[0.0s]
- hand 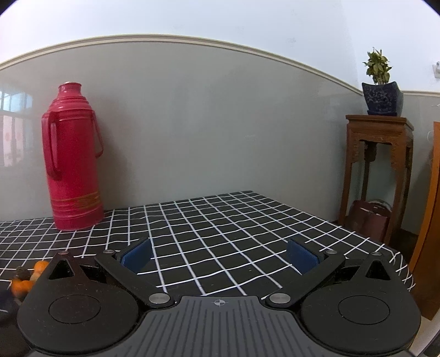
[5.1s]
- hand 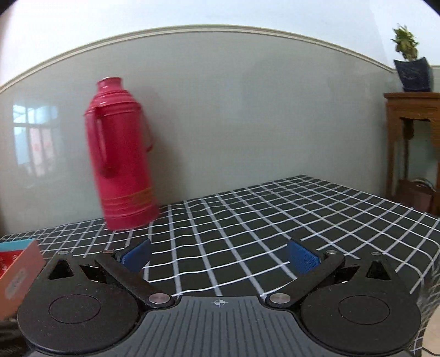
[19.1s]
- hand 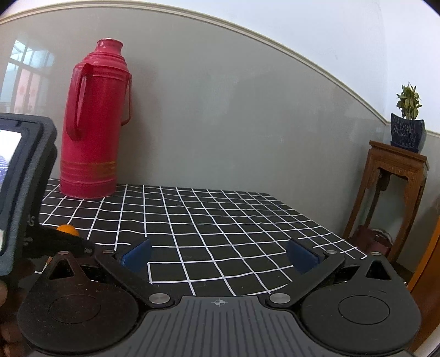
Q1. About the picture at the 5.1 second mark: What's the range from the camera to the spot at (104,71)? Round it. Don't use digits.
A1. Forty-six centimetres.

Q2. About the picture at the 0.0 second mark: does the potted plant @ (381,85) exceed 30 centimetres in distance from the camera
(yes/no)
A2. Yes.

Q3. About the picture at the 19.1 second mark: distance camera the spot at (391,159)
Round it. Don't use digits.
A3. Sixty-seven centimetres.

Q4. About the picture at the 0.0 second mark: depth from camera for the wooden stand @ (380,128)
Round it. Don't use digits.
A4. Sixty-five centimetres.

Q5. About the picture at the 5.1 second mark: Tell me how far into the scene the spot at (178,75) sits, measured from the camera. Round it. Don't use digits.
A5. Fifty-two centimetres.

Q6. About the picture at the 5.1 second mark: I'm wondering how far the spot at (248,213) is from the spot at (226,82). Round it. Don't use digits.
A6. Forty centimetres.

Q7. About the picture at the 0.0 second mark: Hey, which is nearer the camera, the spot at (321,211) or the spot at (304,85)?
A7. The spot at (304,85).

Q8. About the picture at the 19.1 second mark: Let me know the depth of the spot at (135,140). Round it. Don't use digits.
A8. Fifty-one centimetres.

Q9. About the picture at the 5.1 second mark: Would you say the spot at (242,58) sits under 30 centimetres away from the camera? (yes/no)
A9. No.

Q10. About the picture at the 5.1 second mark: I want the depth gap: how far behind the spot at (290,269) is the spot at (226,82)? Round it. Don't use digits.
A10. Thirty-two centimetres.

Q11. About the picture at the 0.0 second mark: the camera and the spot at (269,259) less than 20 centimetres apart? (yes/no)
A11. No.

